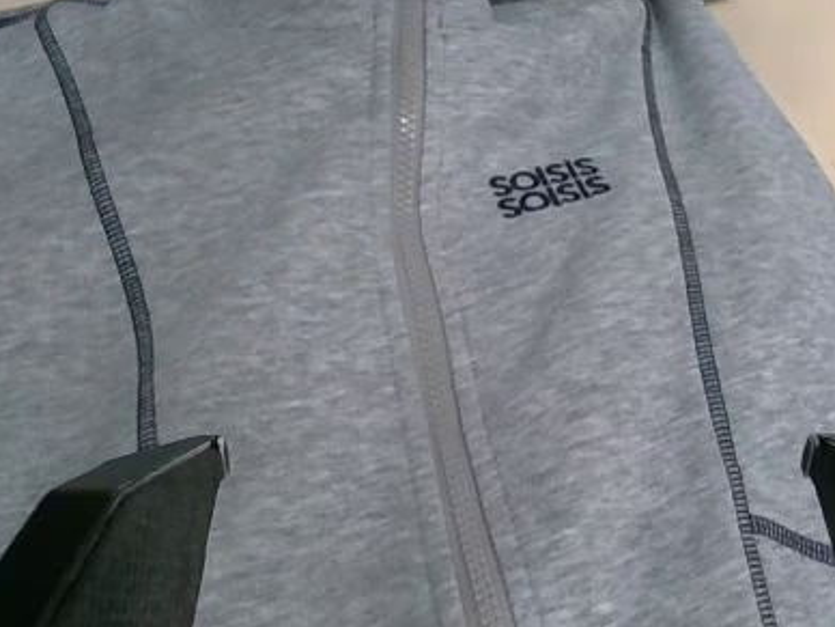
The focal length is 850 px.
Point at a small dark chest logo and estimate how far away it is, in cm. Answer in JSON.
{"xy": [549, 194], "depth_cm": 30.1}
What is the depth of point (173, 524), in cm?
8.4
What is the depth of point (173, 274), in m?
0.26
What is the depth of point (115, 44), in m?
0.31
